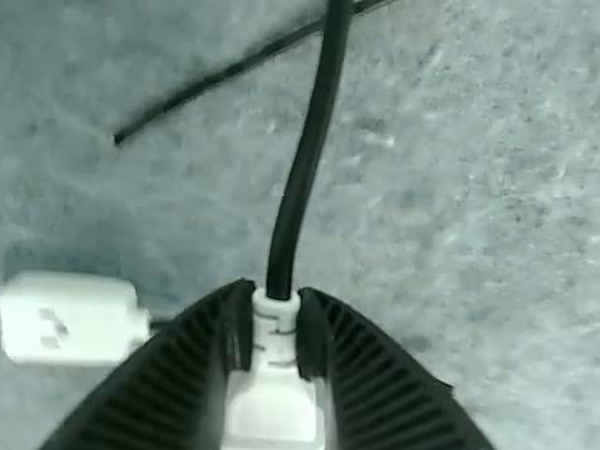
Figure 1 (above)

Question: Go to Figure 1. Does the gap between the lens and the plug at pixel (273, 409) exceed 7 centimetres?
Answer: Yes.

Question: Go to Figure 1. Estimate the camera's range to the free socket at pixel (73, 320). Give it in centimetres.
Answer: 22.4 centimetres.

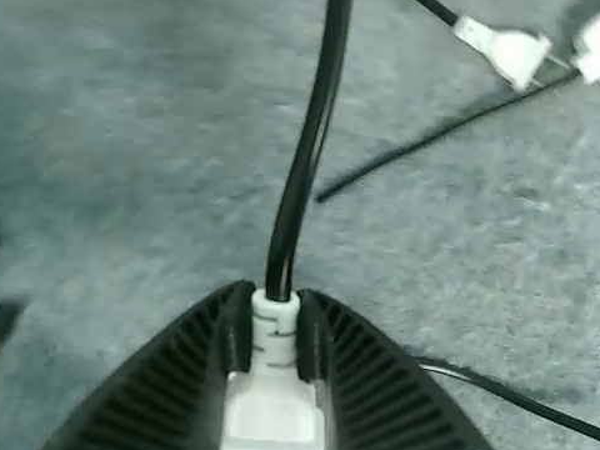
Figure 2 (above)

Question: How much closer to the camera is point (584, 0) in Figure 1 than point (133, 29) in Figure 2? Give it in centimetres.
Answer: 8.6 centimetres.

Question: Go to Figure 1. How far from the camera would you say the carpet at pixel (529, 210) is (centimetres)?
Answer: 21.8 centimetres.

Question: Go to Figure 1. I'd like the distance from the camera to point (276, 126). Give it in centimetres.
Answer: 21.4 centimetres.

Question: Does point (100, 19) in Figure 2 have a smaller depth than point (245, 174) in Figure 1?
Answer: No.

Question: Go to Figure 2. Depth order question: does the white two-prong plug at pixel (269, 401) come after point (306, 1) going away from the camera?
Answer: No.

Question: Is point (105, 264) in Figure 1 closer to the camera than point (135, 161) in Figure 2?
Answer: Yes.

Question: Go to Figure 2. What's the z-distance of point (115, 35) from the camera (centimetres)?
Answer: 28.3 centimetres.

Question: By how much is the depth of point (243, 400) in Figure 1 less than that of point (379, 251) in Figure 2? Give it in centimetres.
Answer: 14.6 centimetres.

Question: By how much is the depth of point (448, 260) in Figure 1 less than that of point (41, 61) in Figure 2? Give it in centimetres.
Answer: 6.5 centimetres.

